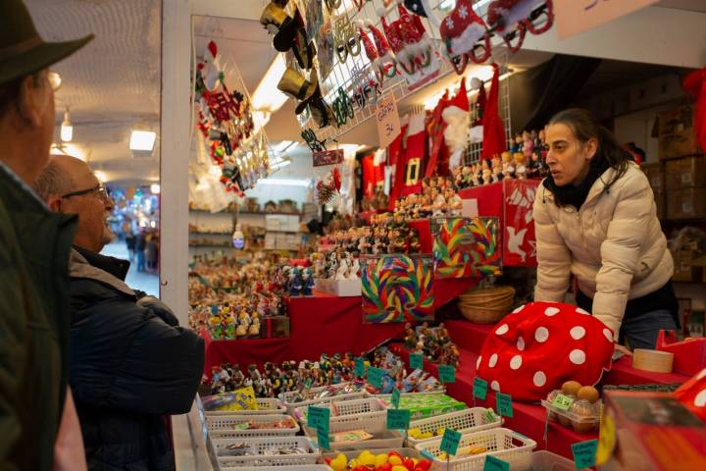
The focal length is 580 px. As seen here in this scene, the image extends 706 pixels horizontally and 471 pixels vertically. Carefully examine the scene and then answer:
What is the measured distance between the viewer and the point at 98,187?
5.69ft

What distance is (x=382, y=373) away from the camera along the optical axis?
2.81m

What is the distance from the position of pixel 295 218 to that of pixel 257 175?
17.0 ft

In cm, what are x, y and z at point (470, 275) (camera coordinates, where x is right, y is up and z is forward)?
(69, -24, 346)

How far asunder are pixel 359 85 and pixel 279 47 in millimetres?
430

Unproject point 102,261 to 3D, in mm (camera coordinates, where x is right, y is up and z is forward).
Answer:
(-703, -73, 1637)

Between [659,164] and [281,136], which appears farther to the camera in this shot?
[281,136]

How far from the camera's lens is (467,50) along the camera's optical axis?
1.36 meters

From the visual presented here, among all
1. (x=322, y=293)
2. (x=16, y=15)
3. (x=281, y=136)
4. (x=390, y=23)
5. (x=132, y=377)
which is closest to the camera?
(x=16, y=15)

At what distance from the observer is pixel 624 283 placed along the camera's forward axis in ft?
7.72

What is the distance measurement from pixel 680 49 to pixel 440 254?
2.53 metres

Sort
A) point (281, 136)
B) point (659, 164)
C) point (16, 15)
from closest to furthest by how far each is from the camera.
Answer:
point (16, 15) < point (659, 164) < point (281, 136)

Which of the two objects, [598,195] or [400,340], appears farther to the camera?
[400,340]

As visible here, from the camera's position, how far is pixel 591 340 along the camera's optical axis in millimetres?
2174

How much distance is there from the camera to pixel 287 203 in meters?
11.4

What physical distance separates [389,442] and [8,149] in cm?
177

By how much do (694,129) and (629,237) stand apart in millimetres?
2891

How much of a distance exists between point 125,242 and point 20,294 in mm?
28699

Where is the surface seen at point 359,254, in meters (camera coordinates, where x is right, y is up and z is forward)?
(0.04, -0.12, 3.69)

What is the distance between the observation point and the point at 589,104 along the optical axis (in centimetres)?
627

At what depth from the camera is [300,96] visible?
2633 mm

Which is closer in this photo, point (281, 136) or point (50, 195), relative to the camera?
point (50, 195)

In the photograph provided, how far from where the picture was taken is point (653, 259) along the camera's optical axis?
8.32 ft
